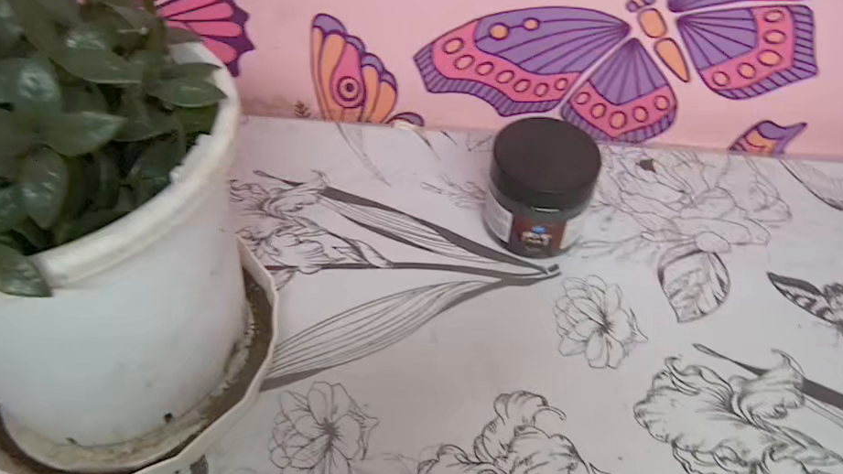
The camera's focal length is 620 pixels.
Question: How much jaw opening does the black jar require? No need to be exact.
Answer: Best guess: 6 cm.

